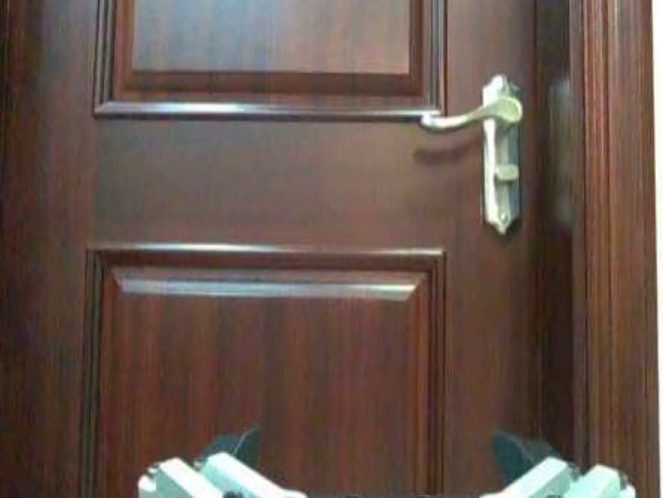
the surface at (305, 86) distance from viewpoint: 63.4cm
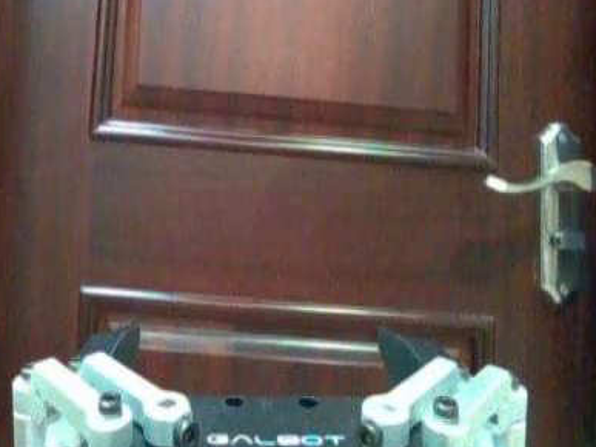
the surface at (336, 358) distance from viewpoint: 56.1cm
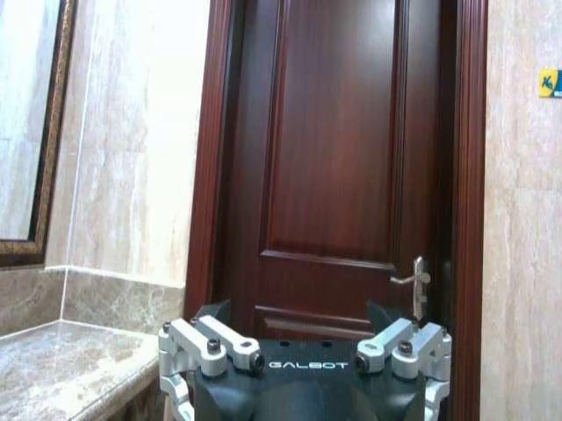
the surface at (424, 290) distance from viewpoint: 88.9cm
